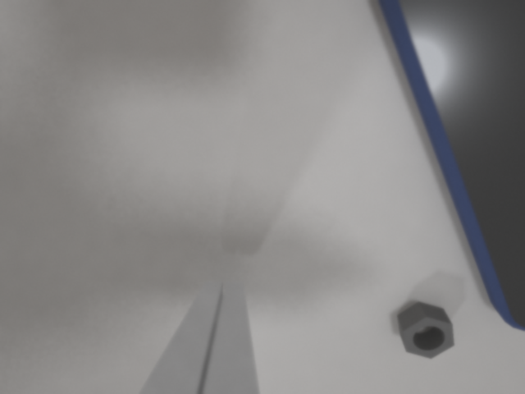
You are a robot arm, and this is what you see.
Which direction along the image's vertical axis must the gripper shift to point at the nut @ <429, 338>? Reply in plain English.
Down.

For a student exercise: find the displacement, in the gripper frame, from the fingertips to the spot at pixel <171, 152>. I need it in millimeters. Reply in plain English.
To get to the spot at pixel <171, 152>: 13 mm to the left, 36 mm up and 7 mm forward.

sideways and vertical correction to aim the gripper at the spot at pixel <43, 360>, in millimeters? Reply in plain English.
It needs 63 mm to the left and 37 mm down.

How far do the fingertips need to slide left or right to match up with the nut @ <429, 338>, in millimeters? Reply in plain English.
Maybe 58 mm to the right.

How far are the fingers' ends from the spot at pixel <77, 97>, in millimeters? Reply in plain English.
I'd put it at 61 mm.

fingertips to the spot at pixel <43, 360>, forward component along the approach axis only, in millimeters? Reply in plain English.
The spot at pixel <43, 360>: 10 mm.

